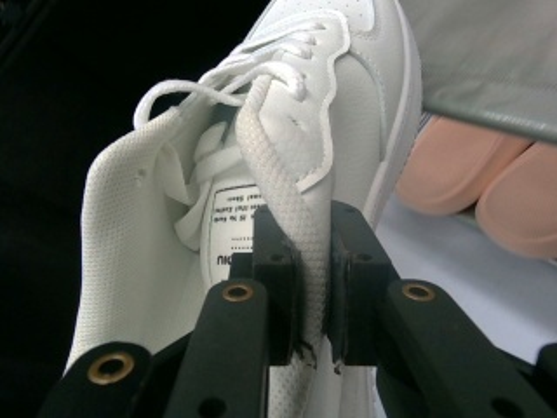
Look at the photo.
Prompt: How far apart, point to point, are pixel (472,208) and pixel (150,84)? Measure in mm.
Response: 1010 mm.

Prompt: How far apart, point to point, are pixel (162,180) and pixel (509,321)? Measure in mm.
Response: 296 mm.

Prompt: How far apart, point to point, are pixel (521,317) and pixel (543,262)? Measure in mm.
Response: 49 mm.

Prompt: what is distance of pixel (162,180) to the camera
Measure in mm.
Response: 149 mm.

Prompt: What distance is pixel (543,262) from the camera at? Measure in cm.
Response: 30.8 cm.

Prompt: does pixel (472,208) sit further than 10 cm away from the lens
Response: Yes.

